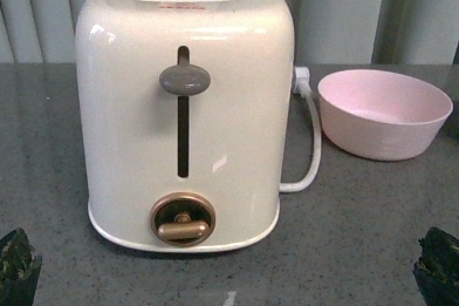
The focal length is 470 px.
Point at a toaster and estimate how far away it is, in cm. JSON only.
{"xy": [185, 74], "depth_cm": 22.0}
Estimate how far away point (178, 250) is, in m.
0.292
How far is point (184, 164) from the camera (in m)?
0.264
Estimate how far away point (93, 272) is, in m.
0.299
